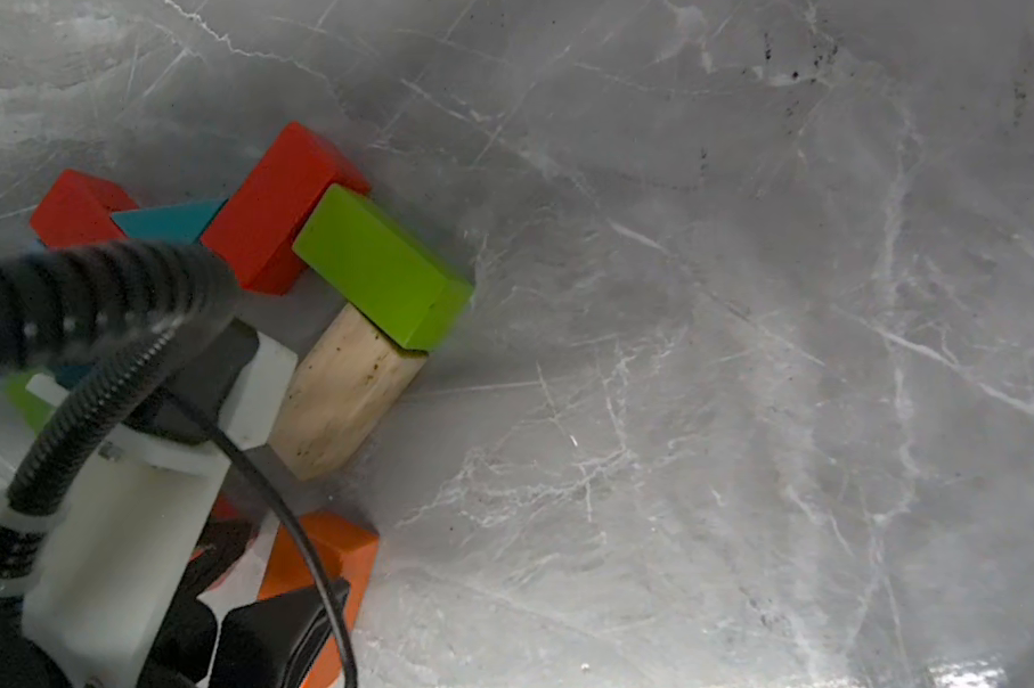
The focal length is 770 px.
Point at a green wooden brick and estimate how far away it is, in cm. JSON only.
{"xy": [361, 250], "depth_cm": 28.5}
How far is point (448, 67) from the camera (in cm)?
31.2
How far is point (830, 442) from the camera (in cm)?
26.6
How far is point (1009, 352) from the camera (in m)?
0.252
